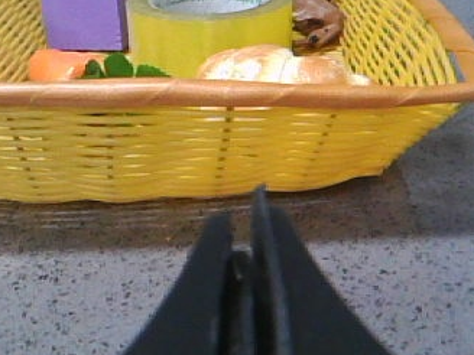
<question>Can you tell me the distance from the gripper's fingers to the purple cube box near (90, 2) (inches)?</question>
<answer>16.4 inches</answer>
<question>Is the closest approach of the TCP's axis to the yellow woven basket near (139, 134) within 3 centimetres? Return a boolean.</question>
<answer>False</answer>
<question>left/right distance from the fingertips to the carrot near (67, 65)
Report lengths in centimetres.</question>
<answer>9.3 centimetres to the left</answer>
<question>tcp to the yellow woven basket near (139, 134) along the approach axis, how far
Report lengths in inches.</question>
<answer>6.1 inches</answer>
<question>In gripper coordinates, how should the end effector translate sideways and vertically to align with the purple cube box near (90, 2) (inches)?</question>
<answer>4.3 inches to the left / 2.4 inches down</answer>
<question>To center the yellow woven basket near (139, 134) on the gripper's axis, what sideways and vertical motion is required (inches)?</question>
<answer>1.6 inches to the left / 2.0 inches down</answer>
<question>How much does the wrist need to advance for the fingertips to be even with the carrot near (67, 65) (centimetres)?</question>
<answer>25.4 centimetres</answer>
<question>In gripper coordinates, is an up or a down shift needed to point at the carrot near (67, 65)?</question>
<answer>Down</answer>
